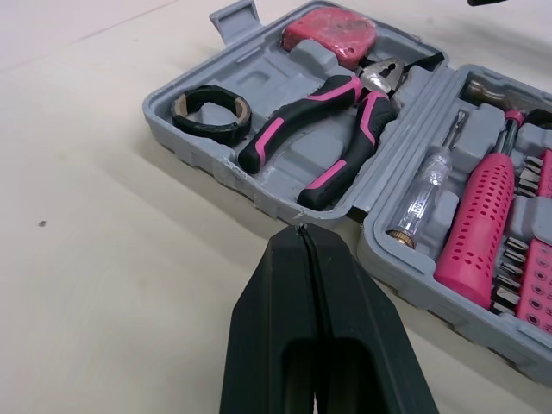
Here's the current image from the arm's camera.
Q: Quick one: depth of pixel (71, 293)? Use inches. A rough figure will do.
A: About 5 inches.
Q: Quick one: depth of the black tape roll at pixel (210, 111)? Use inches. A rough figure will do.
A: About 7 inches.
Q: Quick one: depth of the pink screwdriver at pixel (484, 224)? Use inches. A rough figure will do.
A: About 6 inches.
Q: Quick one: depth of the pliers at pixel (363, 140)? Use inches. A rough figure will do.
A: About 7 inches.
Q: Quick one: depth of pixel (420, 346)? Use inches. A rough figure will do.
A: About 5 inches.
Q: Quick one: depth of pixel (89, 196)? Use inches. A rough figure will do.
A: About 6 inches.
